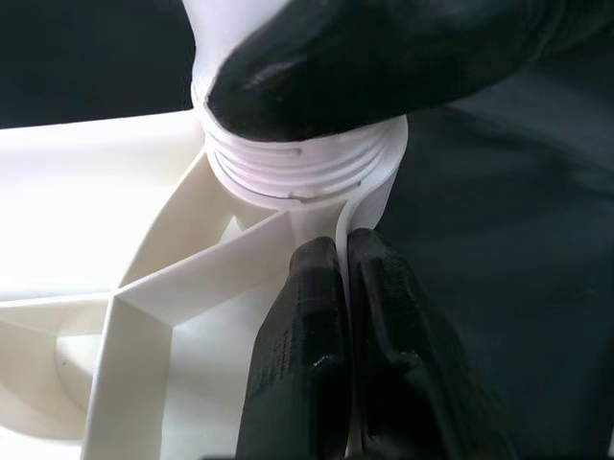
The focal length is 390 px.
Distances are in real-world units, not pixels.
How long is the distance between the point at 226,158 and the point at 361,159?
3.2 centimetres

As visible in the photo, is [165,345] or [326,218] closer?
[326,218]

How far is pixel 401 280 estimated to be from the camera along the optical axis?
0.225ft

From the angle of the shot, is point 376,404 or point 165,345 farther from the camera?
point 165,345

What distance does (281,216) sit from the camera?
94 millimetres

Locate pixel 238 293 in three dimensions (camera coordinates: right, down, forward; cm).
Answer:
(-2.5, 2.2, 13.3)

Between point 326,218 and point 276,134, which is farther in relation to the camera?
point 326,218

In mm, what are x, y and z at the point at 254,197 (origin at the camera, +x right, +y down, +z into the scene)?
(-14, -8, 96)

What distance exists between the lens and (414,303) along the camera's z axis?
65 mm

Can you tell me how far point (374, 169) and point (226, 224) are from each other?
0.210 feet

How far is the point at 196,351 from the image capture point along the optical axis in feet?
0.430

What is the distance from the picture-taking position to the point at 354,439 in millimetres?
71

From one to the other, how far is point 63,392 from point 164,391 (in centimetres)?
4.0

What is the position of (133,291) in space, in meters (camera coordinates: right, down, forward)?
(-0.050, 0.018, 0.110)

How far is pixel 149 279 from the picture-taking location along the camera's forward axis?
108mm

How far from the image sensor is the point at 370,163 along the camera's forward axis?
9.3 cm

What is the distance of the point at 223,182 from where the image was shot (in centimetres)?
10.5

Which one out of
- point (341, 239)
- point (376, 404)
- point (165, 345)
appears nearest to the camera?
point (376, 404)

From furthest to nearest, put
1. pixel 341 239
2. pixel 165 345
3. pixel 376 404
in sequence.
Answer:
pixel 165 345 → pixel 341 239 → pixel 376 404

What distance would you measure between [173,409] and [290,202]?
0.082 meters

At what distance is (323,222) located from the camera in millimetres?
98
